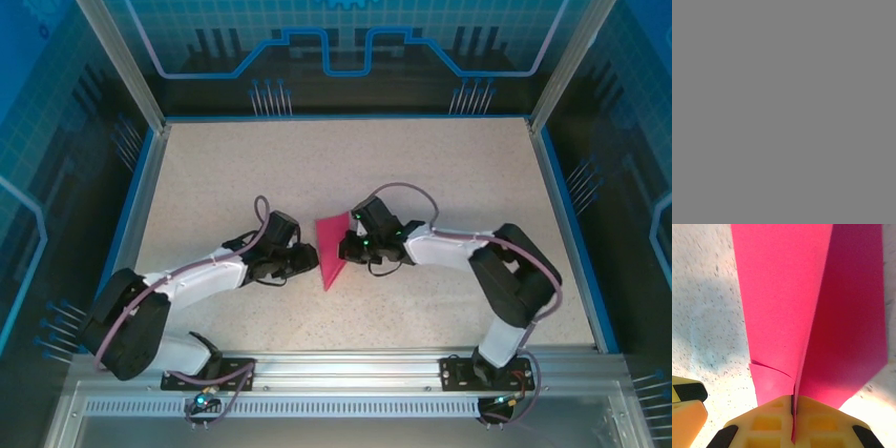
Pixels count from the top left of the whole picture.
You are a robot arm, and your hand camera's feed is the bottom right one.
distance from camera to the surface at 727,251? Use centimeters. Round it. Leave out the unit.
17
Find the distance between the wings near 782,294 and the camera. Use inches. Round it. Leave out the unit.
5
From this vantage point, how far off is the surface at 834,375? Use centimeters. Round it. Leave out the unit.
11
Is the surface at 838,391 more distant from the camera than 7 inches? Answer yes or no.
no
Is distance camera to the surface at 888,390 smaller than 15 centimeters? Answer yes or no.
yes
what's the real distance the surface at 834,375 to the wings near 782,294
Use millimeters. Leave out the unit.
65
